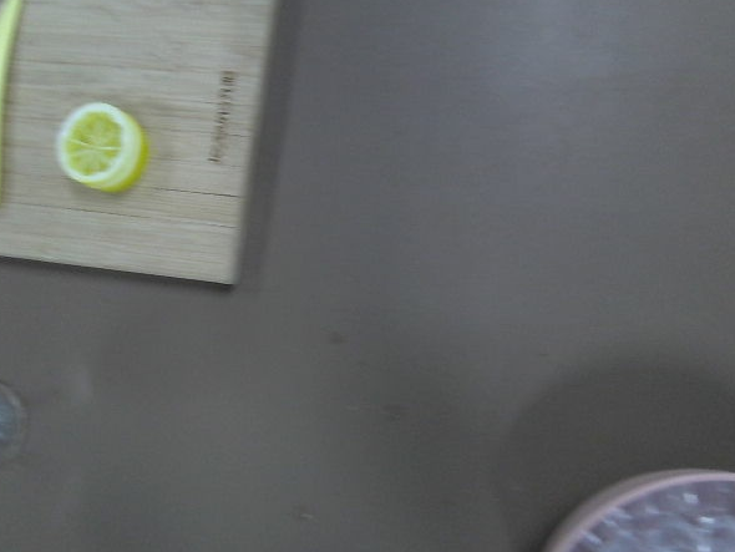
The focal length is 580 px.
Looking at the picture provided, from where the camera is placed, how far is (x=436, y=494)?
1.327 feet

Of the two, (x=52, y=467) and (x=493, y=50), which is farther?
(x=52, y=467)

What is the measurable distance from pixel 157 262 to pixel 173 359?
75 millimetres

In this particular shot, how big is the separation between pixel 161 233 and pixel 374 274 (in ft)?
0.529

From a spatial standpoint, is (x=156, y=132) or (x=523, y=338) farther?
(x=156, y=132)

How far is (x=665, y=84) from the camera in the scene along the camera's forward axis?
40.0cm

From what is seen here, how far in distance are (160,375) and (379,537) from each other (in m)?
0.202

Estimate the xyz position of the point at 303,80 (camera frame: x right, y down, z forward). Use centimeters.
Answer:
(-4.8, -14.7, 43.5)

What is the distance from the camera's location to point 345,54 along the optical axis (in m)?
0.432

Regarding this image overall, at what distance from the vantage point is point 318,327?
16.65 inches

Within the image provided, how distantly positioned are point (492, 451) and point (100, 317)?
0.313 metres

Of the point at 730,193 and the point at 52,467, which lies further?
the point at 52,467

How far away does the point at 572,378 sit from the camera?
1.302ft

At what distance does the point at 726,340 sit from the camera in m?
0.385

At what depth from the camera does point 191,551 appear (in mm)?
426

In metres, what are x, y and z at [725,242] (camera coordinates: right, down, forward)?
(0.240, -0.023, 0.389)

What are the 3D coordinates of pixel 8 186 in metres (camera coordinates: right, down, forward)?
(-0.280, -0.070, 0.445)

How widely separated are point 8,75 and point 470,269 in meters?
0.390

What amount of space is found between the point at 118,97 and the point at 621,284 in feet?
1.283

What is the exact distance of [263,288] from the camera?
43.0 centimetres

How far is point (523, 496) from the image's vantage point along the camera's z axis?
39.6 cm
